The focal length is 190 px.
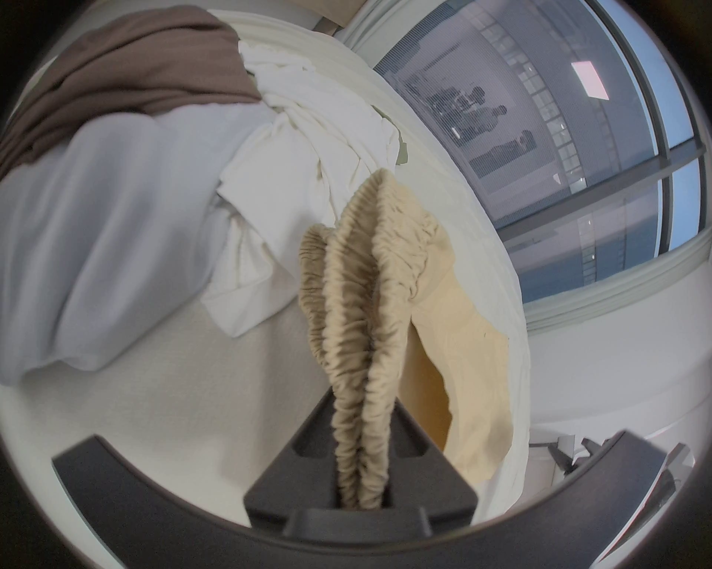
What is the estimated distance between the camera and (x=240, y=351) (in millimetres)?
88

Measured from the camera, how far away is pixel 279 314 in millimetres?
106

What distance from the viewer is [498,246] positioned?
725 millimetres

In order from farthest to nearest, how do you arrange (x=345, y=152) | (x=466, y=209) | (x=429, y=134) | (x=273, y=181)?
1. (x=429, y=134)
2. (x=466, y=209)
3. (x=345, y=152)
4. (x=273, y=181)

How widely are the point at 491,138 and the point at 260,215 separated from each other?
1.221 metres

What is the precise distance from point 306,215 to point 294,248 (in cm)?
2.3

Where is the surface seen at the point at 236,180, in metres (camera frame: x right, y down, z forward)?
(-0.062, -0.054, 0.081)

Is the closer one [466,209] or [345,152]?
[345,152]

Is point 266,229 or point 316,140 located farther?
point 316,140

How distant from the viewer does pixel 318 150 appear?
11.2cm

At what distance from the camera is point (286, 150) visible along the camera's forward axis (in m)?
0.099

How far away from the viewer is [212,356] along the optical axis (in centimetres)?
7.9

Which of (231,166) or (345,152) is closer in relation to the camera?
(231,166)

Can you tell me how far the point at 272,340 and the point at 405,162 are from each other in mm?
306

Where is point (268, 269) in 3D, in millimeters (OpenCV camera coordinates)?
(-43, -7, 90)

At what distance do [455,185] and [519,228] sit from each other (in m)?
0.783

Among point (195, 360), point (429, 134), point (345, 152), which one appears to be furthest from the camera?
point (429, 134)

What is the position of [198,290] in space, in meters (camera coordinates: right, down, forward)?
(-0.082, 0.003, 0.082)

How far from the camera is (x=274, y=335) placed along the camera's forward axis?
0.330 feet

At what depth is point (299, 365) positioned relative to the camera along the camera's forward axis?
0.345 ft

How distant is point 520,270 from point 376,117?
4.736ft

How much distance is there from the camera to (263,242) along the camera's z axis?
0.292 feet

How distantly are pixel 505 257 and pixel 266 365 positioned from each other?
1.053 metres
